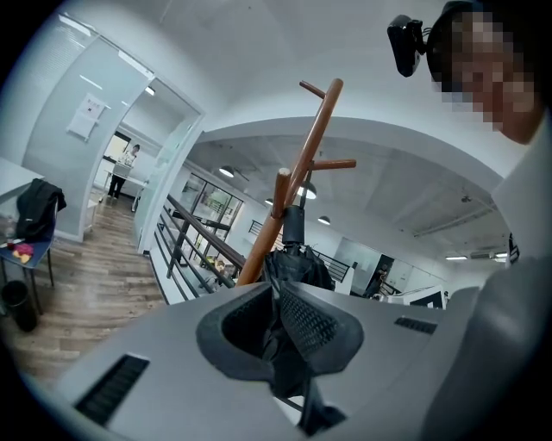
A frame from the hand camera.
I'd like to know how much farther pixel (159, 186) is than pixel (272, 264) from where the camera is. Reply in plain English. The depth of pixel (159, 186) exceeds that of pixel (272, 264) by 1379 mm.
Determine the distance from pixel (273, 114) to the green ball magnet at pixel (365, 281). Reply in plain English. The camera can't see the green ball magnet from here.
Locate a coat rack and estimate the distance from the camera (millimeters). (304, 158), 225 mm
